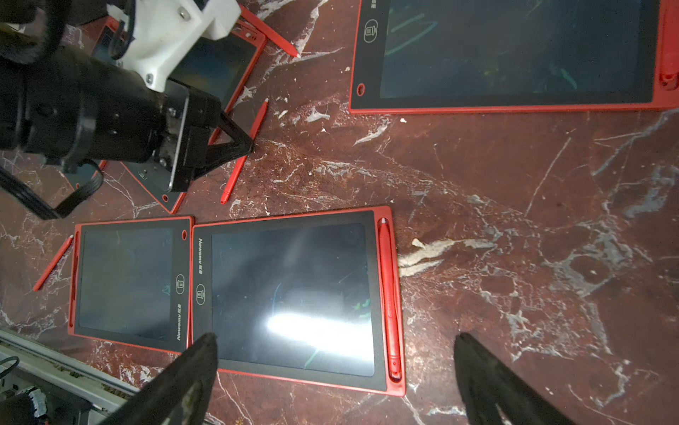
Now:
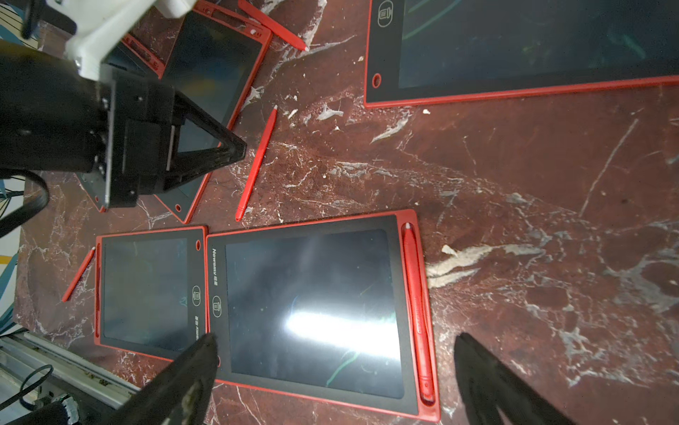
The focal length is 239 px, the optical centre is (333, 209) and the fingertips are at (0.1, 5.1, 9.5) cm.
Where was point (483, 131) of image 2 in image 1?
[450, 140]
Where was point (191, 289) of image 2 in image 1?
[175, 278]
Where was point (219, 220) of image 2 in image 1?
[206, 211]
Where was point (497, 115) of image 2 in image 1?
[462, 128]
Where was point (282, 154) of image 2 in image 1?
[271, 151]
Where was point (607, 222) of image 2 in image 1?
[546, 221]
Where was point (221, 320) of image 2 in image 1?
[205, 308]
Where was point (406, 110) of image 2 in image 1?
[385, 117]
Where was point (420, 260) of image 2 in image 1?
[393, 252]
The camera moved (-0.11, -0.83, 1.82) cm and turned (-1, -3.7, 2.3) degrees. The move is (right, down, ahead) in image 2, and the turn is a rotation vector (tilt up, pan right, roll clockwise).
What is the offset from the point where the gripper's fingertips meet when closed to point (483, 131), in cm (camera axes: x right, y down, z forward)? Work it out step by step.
Same point in image 1: (450, 140)
Lens distortion: small
Corrected for the turn = (450, 140) rotated by (1, 3.7, -2.3) degrees = (467, 128)
Parallax in x = 467 - 483 = -16 px
Pixels from centre = 467 - 333 = 134 px
Depth = (focal length · move right - pixels from centre · move ahead) / parallax = (239 · (-0.11) - 134 · 1.82) / (-16) = (-26.29 - 243.88) / (-16) = -270.17 / (-16) = 16.9 cm
Right of the camera ≈ 10.6 cm
Down from the camera ≈ -5.2 cm
From the fingertips = (right, down, depth) - fingertips = (10.6, -5.2, 16.9) - (0.1, 5.1, 9.5) = (10.5, -10.3, 7.4) cm
Is that point where the fingertips would close? no
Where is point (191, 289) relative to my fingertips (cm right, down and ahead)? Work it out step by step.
Same point in image 1: (175, 278)
Lens distortion: small
Corrected for the turn = (175, 278) rotated by (1, 3.7, -2.3) degrees = (200, 277)
Parallax in y = 277 - 289 = -12 px
Pixels from centre = 277 - 209 = 68 px
Depth = (focal length · move down - pixels from centre · move ahead) / parallax = (239 · (-0.83) - 68 · 1.82) / (-12) = (-198.37 - 123.76) / (-12) = -322.13 / (-12) = 26.8 cm
Right of the camera ≈ -16.0 cm
Down from the camera ≈ 8.4 cm
From the fingertips = (right, down, depth) - fingertips = (-16.0, 8.4, 26.8) - (0.1, 5.1, 9.5) = (-16.1, 3.3, 17.3) cm
Is that point where the fingertips would close? no
